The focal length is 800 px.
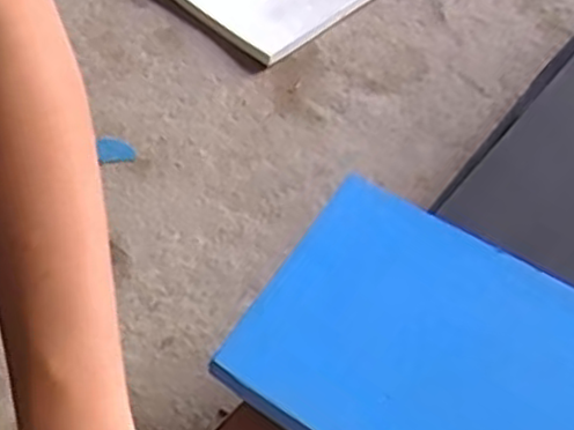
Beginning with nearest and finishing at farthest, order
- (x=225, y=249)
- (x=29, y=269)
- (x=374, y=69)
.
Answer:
(x=29, y=269), (x=225, y=249), (x=374, y=69)

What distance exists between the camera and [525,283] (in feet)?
1.449

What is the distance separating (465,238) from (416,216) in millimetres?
29

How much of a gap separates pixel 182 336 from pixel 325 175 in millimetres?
165

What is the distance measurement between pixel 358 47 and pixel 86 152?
40.6cm

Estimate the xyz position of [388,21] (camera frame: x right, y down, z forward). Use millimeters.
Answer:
(89, -173, 706)

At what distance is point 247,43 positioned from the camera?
0.659 m

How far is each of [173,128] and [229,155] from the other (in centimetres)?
5.1

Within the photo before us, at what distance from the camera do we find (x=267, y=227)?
560 mm

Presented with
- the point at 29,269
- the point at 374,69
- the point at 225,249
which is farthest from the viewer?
the point at 374,69

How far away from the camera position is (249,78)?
647 millimetres

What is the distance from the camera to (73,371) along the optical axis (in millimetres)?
301

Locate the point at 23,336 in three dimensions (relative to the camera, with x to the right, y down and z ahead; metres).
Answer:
(-0.101, 0.046, 0.303)

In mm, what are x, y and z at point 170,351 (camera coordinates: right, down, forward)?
(-73, 84, 499)

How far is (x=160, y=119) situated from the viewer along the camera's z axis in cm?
61.3

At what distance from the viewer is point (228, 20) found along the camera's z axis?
2.224 ft

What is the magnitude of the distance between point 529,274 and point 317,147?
209 mm

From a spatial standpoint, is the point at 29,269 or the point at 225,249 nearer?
the point at 29,269

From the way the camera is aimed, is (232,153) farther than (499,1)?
No

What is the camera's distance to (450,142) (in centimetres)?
62.3

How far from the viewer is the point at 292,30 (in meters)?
0.660

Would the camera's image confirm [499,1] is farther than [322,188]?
Yes

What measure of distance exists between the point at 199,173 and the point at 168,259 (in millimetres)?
77
